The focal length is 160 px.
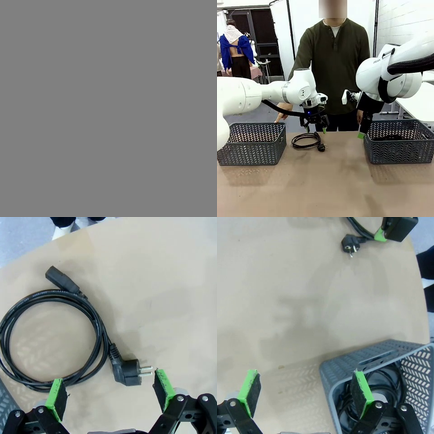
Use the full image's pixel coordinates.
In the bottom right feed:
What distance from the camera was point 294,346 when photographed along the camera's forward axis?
1.076 ft

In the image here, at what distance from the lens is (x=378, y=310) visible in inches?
14.39

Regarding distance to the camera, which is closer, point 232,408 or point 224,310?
point 232,408

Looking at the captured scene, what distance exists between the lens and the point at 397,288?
0.374 meters

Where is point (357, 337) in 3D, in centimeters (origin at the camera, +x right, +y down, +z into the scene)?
(7.0, 2.7, 35.8)

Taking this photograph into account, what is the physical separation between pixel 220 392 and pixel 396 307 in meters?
0.462

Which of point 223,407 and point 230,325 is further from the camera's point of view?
point 230,325

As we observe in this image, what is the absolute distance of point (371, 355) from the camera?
300 millimetres

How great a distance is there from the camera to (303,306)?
32.6 cm

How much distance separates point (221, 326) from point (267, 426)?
25.4cm

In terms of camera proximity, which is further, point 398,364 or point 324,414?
point 398,364

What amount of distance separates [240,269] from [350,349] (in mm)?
289

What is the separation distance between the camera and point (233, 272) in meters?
0.286

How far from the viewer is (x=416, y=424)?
6.8 cm

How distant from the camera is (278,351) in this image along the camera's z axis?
0.321 m

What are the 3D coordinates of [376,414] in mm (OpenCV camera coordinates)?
(28, 48, 77)

